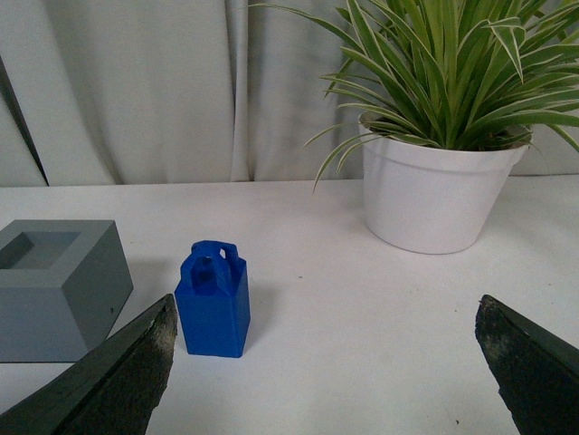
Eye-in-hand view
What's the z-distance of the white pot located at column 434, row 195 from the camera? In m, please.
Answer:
0.363 m
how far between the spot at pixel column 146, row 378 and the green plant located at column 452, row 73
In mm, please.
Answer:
353 mm
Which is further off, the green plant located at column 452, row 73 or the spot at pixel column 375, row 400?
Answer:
the green plant located at column 452, row 73
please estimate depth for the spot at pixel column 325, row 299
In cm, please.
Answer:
35.3 cm
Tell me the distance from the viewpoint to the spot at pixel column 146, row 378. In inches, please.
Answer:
3.2 in
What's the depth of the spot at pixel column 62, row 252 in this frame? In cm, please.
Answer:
30.3 cm
